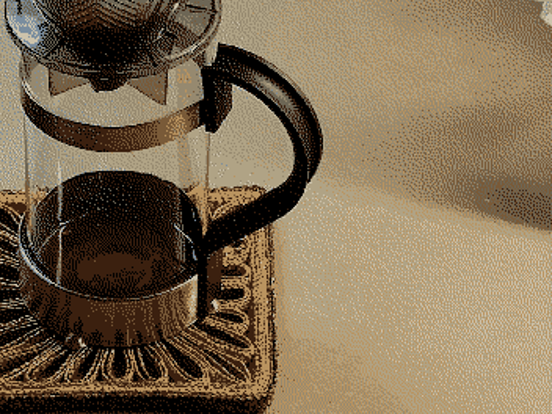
Estimate depth: the black plastic handle at (x=287, y=116). In centimetres, please. Tell me briefly. Answer: It's 94.5 cm away.
